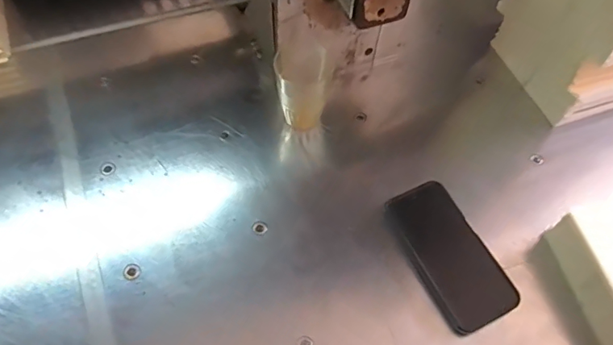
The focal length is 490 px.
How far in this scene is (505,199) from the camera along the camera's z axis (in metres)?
0.76

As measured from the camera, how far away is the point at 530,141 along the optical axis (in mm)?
661

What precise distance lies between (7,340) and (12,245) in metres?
0.46

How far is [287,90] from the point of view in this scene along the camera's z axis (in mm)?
582

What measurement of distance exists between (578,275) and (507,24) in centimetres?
34.2

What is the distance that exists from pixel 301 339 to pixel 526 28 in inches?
18.53

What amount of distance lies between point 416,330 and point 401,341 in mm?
20

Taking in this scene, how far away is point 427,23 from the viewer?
0.64m

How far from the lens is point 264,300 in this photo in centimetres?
49.9

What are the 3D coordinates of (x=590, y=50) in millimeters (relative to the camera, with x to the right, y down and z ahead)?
(313, -134, 535)

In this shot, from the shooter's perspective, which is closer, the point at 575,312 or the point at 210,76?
the point at 575,312

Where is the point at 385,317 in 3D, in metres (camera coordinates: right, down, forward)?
(0.081, 0.148, 0.496)

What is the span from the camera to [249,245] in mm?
535

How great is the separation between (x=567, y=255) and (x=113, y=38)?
64.6 centimetres

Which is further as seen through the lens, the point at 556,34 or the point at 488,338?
the point at 556,34

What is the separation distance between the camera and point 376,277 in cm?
51.6

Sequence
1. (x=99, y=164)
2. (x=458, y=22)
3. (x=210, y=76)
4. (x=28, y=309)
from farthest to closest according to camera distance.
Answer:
(x=210, y=76) → (x=458, y=22) → (x=99, y=164) → (x=28, y=309)

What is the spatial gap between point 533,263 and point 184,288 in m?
0.38

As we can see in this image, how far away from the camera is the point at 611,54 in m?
0.51

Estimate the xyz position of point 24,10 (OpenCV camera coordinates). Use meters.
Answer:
(-0.409, -0.236, 0.734)

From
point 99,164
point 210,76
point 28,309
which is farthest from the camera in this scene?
point 210,76

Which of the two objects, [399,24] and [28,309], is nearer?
[28,309]

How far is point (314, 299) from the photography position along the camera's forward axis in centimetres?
50.1
